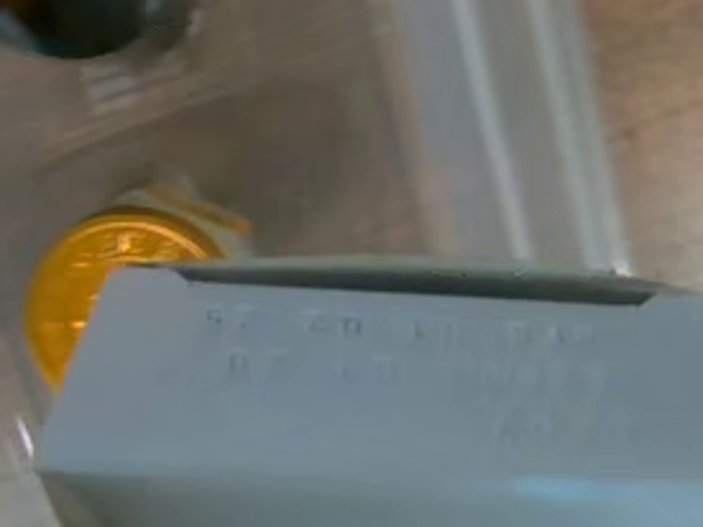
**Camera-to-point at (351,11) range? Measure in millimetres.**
about 202 millimeters

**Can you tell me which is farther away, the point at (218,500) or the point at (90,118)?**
the point at (90,118)

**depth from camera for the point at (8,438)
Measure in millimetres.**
about 214 millimeters

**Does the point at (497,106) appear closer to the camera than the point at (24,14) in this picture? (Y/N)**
N

